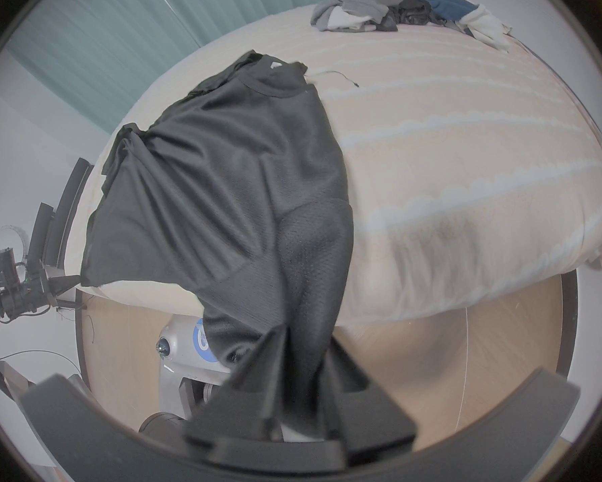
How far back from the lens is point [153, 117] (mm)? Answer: From where the picture was taken, point [153, 117] is about 308 mm away.
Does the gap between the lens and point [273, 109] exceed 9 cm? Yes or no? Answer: yes
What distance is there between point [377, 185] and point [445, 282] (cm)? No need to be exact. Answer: Going straight from point [377, 185] to point [445, 282] covers 8 cm.
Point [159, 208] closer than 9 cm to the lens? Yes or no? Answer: no
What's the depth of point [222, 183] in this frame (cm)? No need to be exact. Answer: Point [222, 183] lies at roughly 18 cm from the camera.
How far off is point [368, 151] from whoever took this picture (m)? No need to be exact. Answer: Point [368, 151] lies at roughly 0.12 m from the camera.
